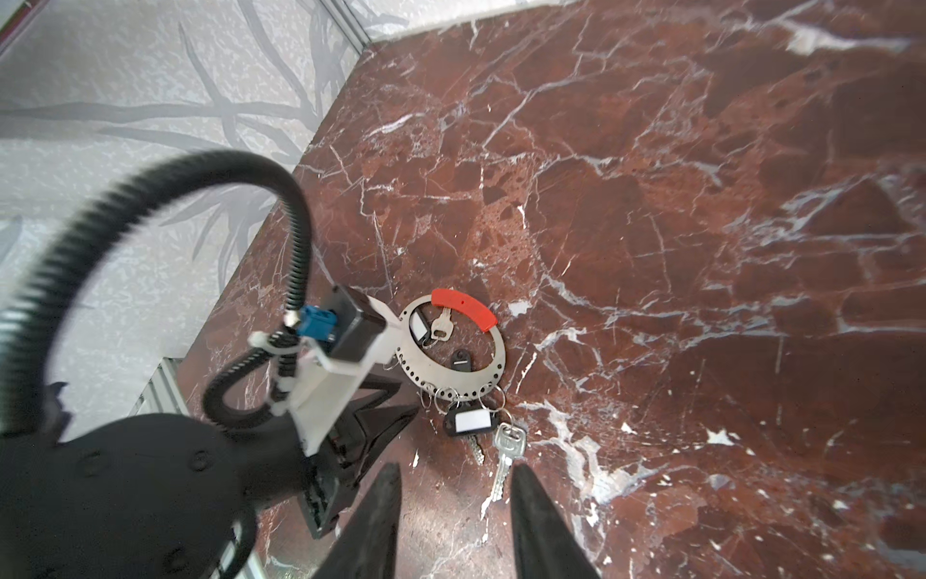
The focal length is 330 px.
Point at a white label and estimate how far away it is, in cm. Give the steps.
Location: (474, 419)
Edge pixels: (455, 423), (490, 417)
Apparent span = sqrt((490 - 455)^2 + (423 - 417)^2) = 36 px
Actual span: about 3.1 cm
Distance from the camera = focal length * actual span / apparent span = 330 * 3.1 / 36 = 28.4 cm
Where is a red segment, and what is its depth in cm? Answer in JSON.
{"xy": [445, 298], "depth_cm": 33.5}
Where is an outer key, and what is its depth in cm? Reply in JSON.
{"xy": [509, 441], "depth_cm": 25.7}
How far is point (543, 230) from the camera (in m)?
0.31
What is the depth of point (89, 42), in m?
0.46
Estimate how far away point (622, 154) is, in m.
0.30
